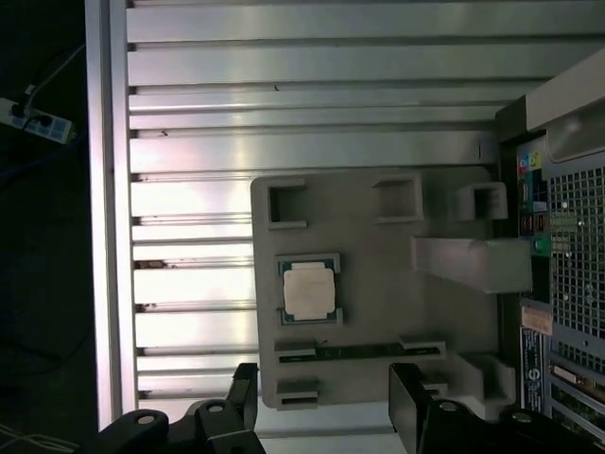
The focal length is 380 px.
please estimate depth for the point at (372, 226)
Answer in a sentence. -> The distance from the camera to the point at (372, 226) is 33.4 centimetres.
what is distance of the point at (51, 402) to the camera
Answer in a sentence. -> The camera is separated from the point at (51, 402) by 113.5 centimetres.
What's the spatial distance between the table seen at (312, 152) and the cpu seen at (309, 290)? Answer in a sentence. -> Between the table seen at (312, 152) and the cpu seen at (309, 290), the distance is 12.3 centimetres.
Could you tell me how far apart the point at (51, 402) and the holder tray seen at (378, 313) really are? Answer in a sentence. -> A string stretched from the point at (51, 402) to the holder tray seen at (378, 313) would measure 124.0 centimetres.
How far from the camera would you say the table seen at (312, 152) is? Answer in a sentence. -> The table seen at (312, 152) appears at a camera distance of 33.9 centimetres.
